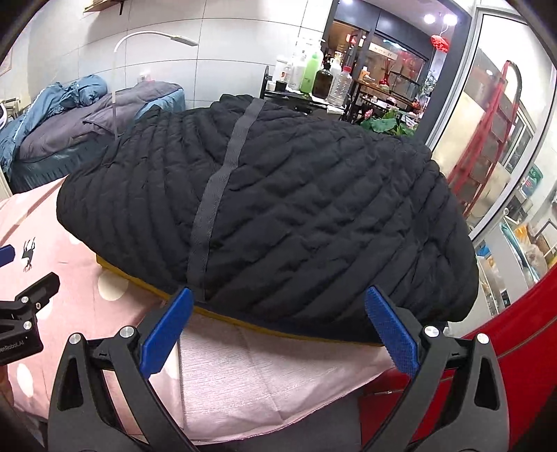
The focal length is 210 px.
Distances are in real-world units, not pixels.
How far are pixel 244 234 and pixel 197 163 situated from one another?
0.086 metres

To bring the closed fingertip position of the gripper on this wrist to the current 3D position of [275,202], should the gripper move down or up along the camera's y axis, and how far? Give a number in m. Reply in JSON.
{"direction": "up", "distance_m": 0.053}

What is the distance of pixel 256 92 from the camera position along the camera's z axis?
1.146 meters

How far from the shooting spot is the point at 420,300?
0.133 m

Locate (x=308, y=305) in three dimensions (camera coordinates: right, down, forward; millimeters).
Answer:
(23, 58, 146)

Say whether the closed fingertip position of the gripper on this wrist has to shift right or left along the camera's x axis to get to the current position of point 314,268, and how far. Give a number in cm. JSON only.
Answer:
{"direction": "right", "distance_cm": 2.6}

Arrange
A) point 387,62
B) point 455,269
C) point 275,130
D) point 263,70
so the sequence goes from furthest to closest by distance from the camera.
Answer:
point 387,62 > point 263,70 > point 275,130 > point 455,269

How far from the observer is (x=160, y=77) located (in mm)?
1020

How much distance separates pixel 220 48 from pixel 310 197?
4.392 ft

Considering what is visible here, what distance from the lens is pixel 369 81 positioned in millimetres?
3162

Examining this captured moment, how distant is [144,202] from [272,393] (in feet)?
0.850

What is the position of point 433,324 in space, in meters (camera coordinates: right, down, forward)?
(0.144, 0.091, 0.138)

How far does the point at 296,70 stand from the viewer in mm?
711

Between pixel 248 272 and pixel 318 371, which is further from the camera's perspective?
pixel 318 371

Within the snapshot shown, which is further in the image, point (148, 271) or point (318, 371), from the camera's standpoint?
point (318, 371)

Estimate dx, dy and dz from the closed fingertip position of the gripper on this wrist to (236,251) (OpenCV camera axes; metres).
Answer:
(-0.029, -0.018, 0.017)

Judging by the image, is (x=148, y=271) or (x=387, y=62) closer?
(x=148, y=271)

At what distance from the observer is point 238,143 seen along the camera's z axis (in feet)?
0.608

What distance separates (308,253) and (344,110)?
746 millimetres

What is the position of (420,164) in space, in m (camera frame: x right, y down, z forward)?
(0.164, -0.068, 0.194)

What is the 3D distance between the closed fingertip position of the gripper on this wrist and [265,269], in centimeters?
1.9

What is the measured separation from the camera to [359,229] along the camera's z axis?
159 millimetres

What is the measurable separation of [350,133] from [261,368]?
12.04 inches

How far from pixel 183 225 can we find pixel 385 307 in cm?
14.4

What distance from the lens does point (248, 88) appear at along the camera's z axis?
1128 mm

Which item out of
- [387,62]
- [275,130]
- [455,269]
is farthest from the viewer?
[387,62]

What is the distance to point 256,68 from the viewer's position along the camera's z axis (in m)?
1.023
